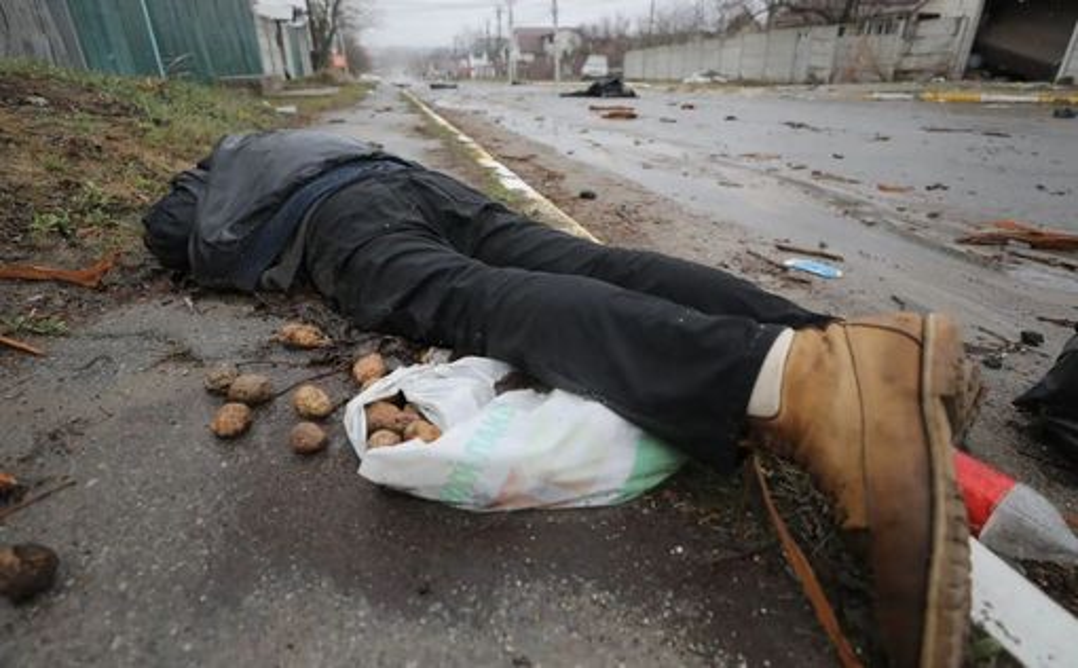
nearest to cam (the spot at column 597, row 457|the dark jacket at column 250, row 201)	spot at column 597, row 457
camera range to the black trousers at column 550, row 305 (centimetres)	96.8
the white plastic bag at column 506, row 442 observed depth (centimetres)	87.5
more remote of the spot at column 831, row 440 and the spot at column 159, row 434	spot at column 159, row 434
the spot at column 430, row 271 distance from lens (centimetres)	108.7
